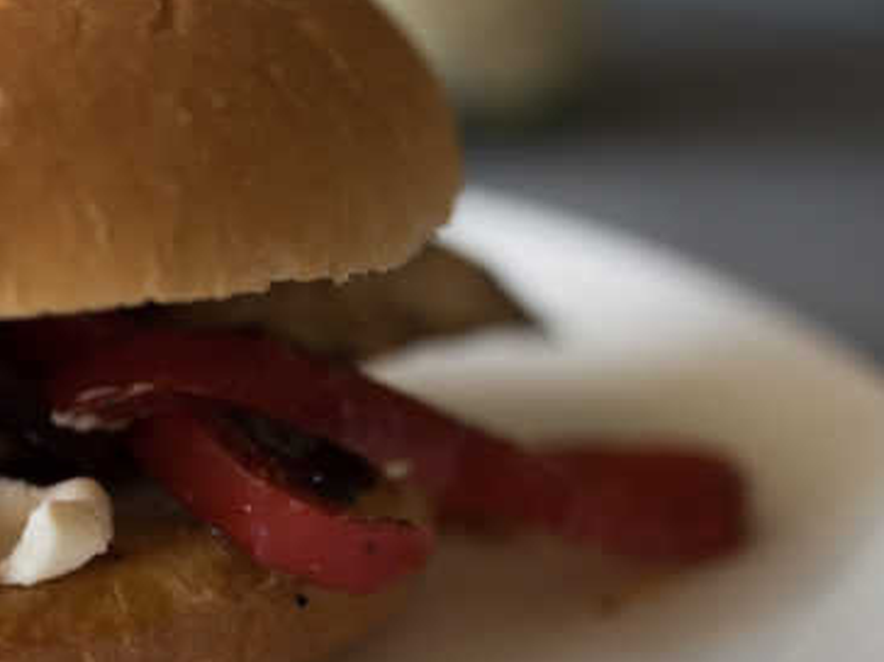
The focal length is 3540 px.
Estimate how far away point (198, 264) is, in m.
0.295
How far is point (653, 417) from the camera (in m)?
0.377
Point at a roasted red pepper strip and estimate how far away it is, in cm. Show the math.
Pixel: (420, 444)
Edge pixels: (59, 363), (743, 529)
Apparent size = sqrt((743 - 59)^2 + (529 - 363)^2) = 704 px
Actual size ≈ 6.6 cm
Distance = focal length * actual size / apparent size = 3540 * 6.6 / 704 = 33.2 cm
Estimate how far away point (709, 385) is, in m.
0.383
